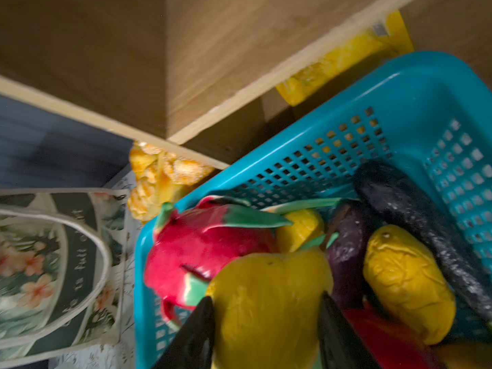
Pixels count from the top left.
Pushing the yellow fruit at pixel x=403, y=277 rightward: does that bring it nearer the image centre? no
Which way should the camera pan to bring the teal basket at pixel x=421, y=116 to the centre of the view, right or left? right
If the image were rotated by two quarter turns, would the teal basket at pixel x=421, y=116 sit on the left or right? left
